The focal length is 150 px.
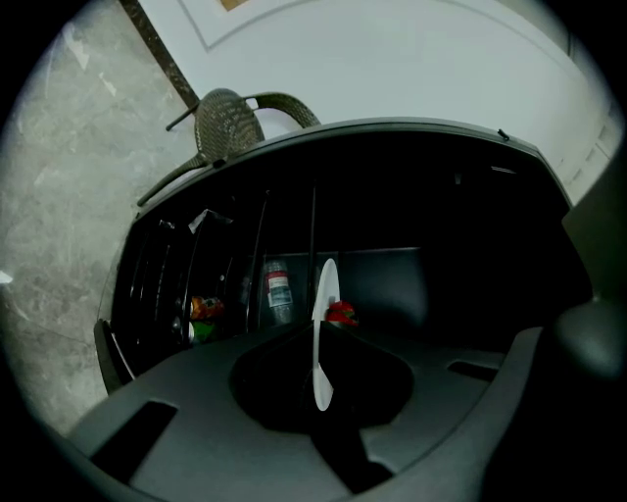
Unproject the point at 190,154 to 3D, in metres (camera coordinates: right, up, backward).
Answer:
(-0.324, 0.250, -0.275)

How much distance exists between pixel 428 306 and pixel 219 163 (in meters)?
0.498

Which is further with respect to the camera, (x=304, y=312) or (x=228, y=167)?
(x=304, y=312)

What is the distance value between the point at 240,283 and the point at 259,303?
10.3 centimetres

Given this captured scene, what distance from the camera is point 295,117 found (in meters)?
0.538

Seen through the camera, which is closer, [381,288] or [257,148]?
[257,148]

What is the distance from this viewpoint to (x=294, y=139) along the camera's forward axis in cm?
14.3

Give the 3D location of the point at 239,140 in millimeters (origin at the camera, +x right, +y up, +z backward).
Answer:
(-258, 375, -404)

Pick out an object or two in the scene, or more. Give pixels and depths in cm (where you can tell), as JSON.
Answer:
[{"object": "strawberry", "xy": [339, 312]}, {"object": "plate", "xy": [327, 284]}, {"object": "bottle", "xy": [279, 290], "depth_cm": 36.7}]

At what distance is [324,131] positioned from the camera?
0.135 metres

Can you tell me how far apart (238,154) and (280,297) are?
0.318m

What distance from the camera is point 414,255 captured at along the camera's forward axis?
334 millimetres

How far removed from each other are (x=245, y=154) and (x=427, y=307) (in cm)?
46.3

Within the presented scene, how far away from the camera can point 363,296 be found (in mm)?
337

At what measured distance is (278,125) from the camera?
568mm

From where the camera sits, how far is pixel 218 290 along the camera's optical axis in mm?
459

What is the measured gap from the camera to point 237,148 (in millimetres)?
397
